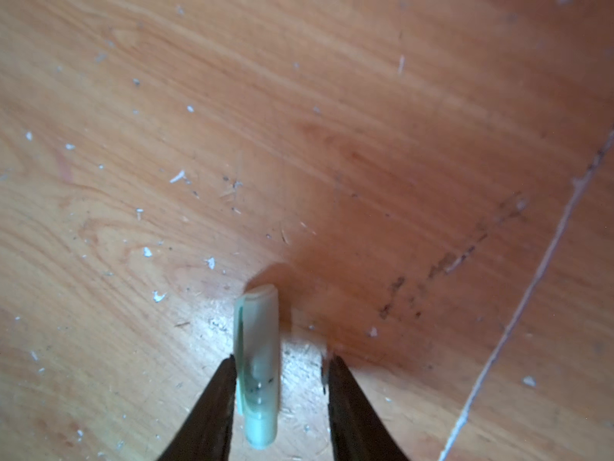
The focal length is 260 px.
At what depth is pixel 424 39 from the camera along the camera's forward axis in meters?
0.080

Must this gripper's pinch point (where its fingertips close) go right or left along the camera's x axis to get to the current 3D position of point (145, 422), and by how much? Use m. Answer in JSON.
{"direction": "left", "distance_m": 0.065}

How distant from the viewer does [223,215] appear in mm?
94

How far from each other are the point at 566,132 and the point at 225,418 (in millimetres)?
128

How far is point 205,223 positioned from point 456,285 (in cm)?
9.2

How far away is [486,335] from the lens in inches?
3.84

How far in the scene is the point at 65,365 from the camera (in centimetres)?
11.2

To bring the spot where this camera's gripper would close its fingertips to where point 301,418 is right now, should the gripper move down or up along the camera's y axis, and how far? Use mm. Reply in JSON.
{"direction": "down", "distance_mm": 25}

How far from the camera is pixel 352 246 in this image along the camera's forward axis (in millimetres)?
94

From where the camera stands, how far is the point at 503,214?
0.089 metres

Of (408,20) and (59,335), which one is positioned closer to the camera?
(408,20)

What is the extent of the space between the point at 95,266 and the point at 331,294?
9.8 cm

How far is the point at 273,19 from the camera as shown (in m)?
0.080

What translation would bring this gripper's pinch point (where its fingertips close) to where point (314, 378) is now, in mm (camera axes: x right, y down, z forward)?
(13, 7, 10)

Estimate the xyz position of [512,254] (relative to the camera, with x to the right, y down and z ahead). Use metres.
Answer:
(0.066, 0.007, 0.092)

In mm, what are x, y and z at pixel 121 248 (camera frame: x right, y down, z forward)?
(-76, 7, 99)

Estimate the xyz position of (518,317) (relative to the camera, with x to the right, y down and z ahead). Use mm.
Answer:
(71, 27, 96)

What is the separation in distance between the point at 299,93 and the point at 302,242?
4.8cm

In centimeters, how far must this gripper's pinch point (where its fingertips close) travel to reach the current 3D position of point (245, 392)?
1.5

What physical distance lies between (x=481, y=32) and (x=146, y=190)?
12.0cm

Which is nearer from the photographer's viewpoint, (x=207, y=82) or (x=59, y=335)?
(x=207, y=82)

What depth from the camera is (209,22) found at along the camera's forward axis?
8.1 centimetres

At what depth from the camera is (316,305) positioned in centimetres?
9.9
